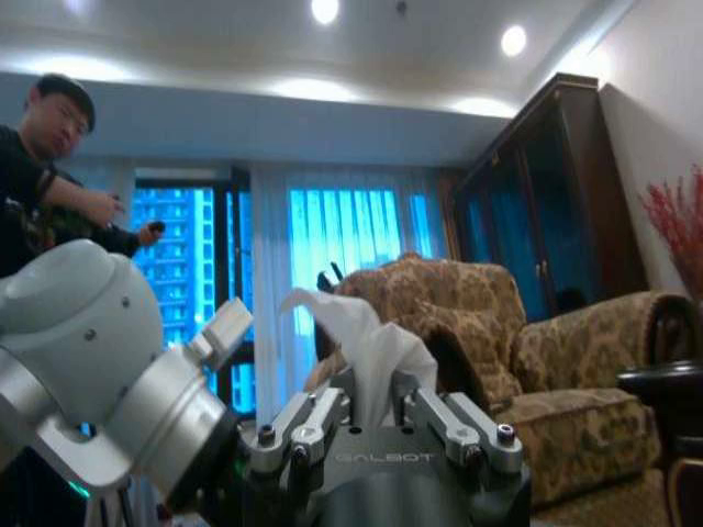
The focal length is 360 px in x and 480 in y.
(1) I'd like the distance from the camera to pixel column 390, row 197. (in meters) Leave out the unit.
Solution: 3.932
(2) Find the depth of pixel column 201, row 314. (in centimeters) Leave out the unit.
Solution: 319.9
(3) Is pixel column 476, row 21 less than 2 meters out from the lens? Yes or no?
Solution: No
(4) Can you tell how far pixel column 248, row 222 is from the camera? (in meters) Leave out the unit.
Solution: 3.465
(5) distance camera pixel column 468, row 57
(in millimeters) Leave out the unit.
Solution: 3067
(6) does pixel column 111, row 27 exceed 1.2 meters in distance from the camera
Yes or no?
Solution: Yes
